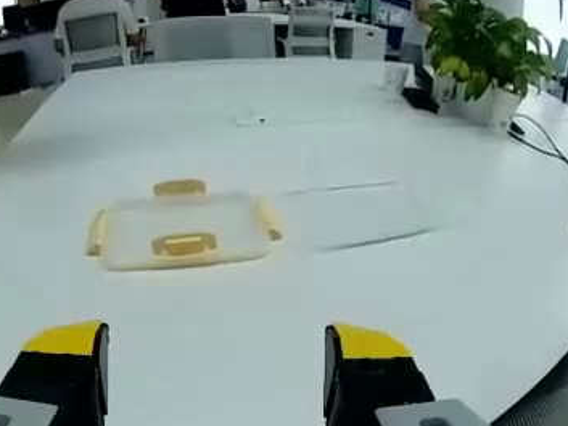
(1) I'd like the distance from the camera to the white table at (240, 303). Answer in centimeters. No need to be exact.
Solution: Looks like 29 cm.
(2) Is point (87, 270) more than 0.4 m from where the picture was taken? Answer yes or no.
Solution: No
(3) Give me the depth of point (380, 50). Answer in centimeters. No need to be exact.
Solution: It's about 320 cm away.
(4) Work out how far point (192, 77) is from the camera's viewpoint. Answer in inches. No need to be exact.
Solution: Looks like 34 in.
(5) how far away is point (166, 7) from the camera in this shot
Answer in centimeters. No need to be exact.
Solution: Approximately 212 cm.
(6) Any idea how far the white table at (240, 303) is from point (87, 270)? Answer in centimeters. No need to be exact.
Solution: About 15 cm.
